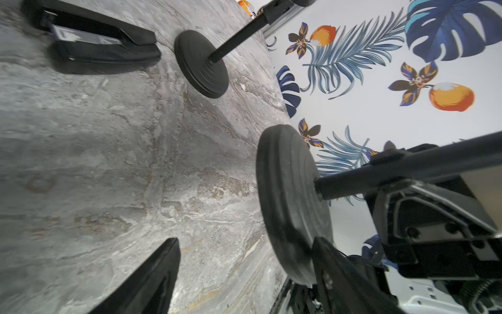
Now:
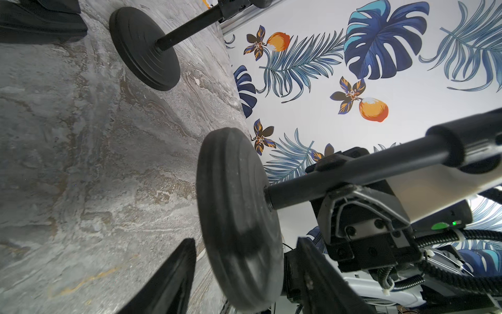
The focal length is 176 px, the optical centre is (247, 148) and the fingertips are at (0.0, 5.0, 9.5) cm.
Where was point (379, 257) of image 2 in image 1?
[452, 267]
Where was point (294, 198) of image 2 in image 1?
[344, 190]
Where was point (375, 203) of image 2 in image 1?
[442, 201]
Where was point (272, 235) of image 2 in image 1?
[320, 221]
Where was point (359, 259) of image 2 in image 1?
[425, 265]
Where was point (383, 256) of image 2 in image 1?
[458, 266]
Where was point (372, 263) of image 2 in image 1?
[442, 272]
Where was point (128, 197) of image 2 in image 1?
[192, 191]
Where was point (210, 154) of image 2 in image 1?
[266, 146]
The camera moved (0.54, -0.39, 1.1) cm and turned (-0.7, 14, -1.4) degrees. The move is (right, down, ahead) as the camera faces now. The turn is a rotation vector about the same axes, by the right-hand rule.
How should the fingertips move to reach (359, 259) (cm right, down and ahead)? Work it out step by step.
Match in image 1: (425, 265)
Lens distortion: small, but non-square pixels can throw off triangulation
Depth by eye ≈ 16.7 cm
Right of the camera ≈ 10.7 cm
Down from the camera ≈ 9.9 cm
Offset = (right, down, depth) − fingertips = (10.7, 9.9, 16.7) − (0.0, 5.0, 9.5) = (10.7, 4.9, 7.2) cm
Between the fingers? no
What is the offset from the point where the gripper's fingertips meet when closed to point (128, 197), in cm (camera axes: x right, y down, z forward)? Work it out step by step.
Match in image 1: (192, 191)
Lens distortion: small
Corrected for the turn = (192, 191) rotated by (0.7, -14, 1.4) degrees = (139, 192)
Parallax in x = 139 − 128 = 11 px
Pixels from centre = 139 − 247 = -108 px
Depth = (focal length × move right − pixels from centre × move ahead) / parallax = (176 × 0.54 − (-108) × 1.1) / 11 = (95.04 − (-118.8)) / 11 = 213.84 / 11 = 19.4 cm
Right of the camera ≈ -13.1 cm
Down from the camera ≈ 5.1 cm
Offset = (right, down, depth) − fingertips = (-13.1, 5.1, 19.4) − (0.0, 5.0, 9.5) = (-13.1, 0.1, 9.9) cm
Between the fingers? no
